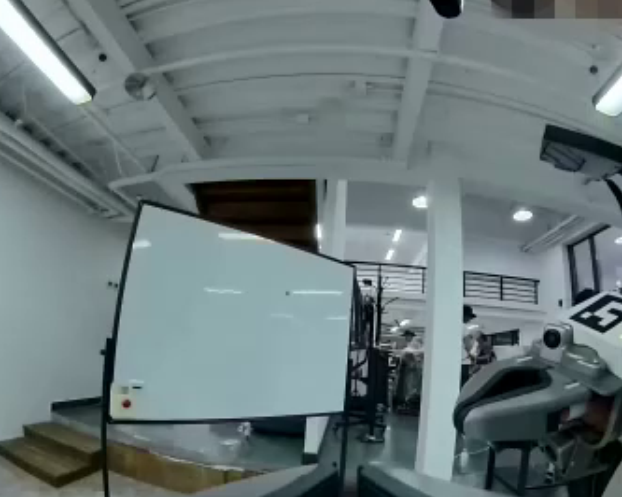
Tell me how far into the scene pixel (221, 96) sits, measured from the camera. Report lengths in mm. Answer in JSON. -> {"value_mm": 2123}
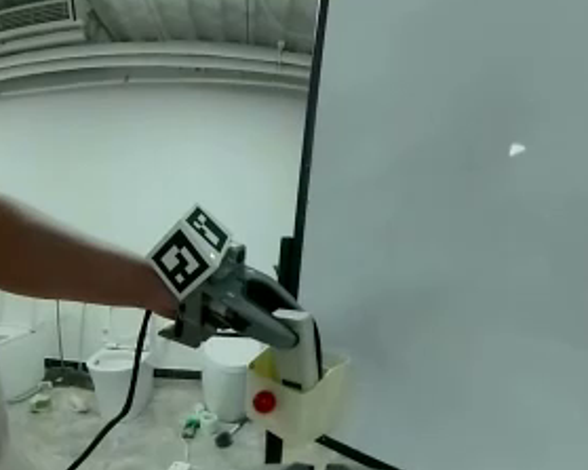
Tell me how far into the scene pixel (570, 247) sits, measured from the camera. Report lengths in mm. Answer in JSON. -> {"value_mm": 271}
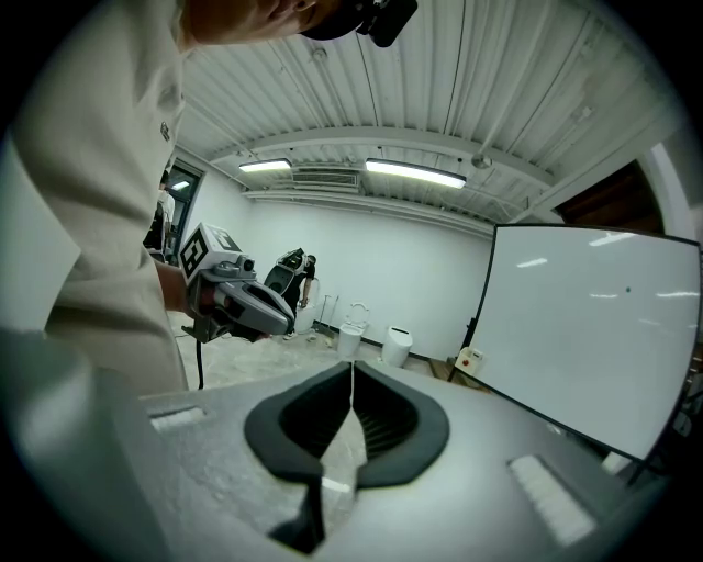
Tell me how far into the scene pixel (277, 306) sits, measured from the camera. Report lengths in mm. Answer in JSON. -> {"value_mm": 206}
